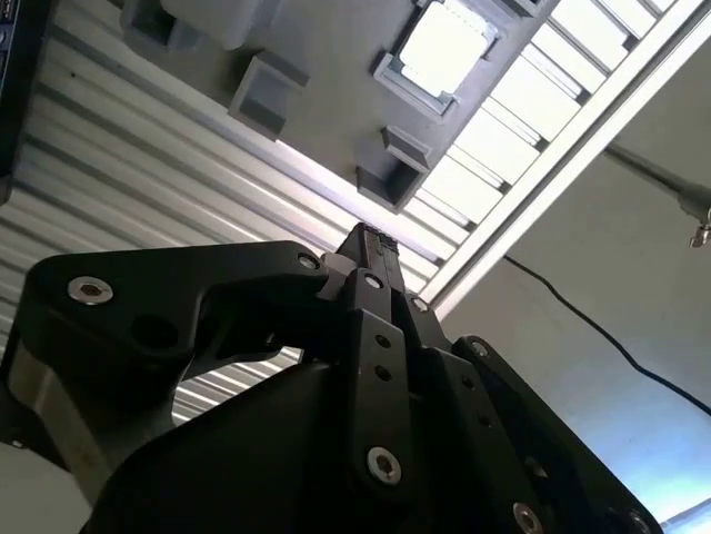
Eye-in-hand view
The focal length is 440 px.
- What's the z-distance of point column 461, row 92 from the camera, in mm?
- Its depth is about 291 mm.
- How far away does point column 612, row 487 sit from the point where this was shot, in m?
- I'd estimate 0.086 m.
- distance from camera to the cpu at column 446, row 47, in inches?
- Maybe 10.4 in.
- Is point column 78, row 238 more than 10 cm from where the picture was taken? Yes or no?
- Yes.
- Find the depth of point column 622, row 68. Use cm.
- Roughly 29.3 cm from the viewpoint.
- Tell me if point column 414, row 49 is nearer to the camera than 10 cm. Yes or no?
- No.
